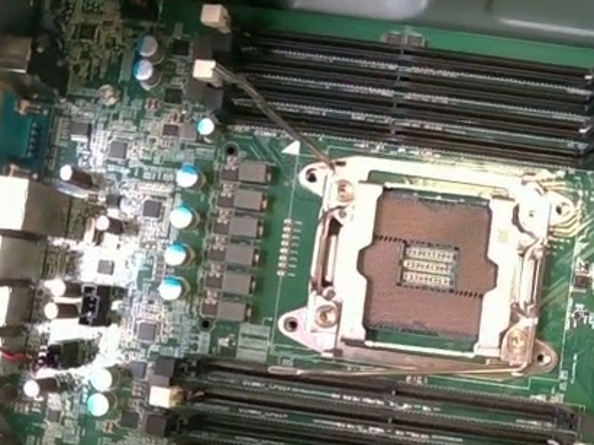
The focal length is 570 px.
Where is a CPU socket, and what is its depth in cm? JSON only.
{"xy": [431, 250], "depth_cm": 21.3}
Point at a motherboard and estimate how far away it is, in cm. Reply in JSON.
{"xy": [515, 267], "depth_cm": 20.9}
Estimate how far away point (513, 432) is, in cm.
20.6
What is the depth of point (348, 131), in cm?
21.3
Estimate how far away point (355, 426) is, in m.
0.211
